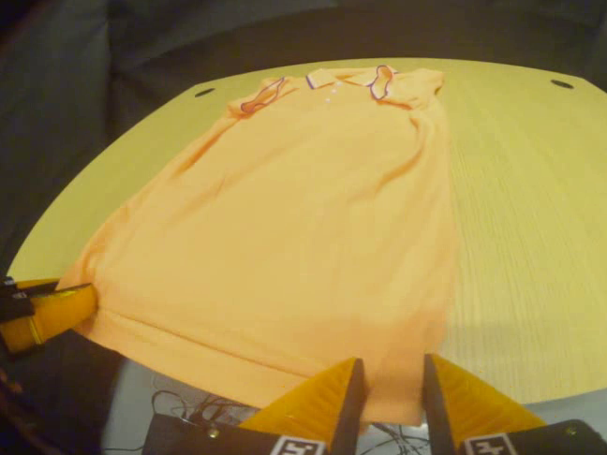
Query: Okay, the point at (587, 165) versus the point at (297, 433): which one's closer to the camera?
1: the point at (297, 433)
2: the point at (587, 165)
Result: 1
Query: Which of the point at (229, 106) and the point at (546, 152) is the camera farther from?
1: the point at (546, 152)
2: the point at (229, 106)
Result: 2
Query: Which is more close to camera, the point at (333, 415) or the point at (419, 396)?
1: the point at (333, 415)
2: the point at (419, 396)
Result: 1
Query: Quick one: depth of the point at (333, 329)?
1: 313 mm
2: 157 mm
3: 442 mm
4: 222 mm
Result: 2
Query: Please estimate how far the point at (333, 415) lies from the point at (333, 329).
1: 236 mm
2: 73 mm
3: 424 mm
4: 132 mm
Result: 2
